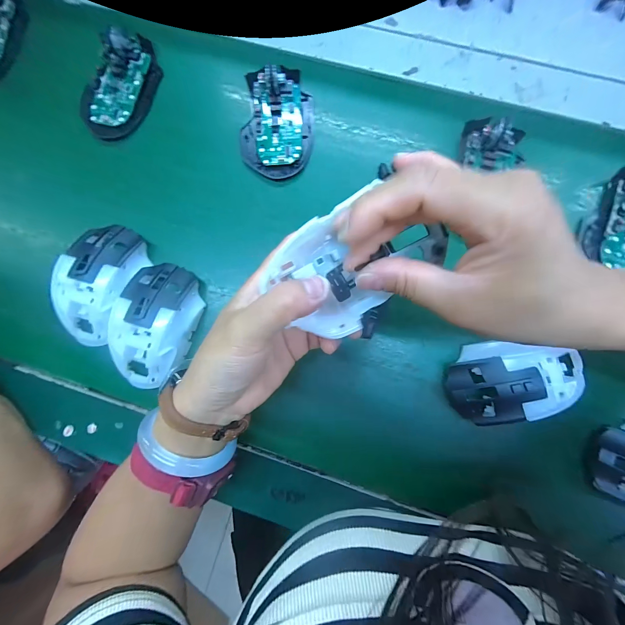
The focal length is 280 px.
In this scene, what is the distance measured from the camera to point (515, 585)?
0.16m

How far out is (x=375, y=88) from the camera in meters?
0.30

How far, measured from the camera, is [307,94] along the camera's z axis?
0.967 ft

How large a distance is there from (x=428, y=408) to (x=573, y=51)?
0.40 metres

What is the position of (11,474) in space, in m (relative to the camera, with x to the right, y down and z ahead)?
(-0.264, 0.142, 0.243)

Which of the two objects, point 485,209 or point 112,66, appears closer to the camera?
point 485,209

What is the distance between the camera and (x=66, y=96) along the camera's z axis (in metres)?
0.38

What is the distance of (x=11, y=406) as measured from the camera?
267mm

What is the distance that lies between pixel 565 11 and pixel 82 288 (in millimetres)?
567

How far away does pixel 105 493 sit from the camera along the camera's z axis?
21.2 cm

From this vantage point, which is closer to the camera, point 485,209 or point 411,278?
point 485,209

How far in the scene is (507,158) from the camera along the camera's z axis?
0.27 metres

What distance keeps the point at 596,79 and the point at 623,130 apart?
0.06 m

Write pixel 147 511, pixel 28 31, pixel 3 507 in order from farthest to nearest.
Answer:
1. pixel 28 31
2. pixel 3 507
3. pixel 147 511

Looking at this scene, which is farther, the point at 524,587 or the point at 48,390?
the point at 48,390

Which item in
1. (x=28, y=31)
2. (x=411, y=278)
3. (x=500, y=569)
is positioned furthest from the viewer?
(x=28, y=31)

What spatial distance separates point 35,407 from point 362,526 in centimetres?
31.9

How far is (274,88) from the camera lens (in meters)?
0.28

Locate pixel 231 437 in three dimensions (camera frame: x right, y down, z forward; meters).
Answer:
(-0.054, 0.083, 0.184)

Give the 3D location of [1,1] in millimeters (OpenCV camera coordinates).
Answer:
(-351, -351, 314)

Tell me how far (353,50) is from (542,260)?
330mm

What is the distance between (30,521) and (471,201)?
1.314 ft

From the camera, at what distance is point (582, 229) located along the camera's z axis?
26.7 centimetres
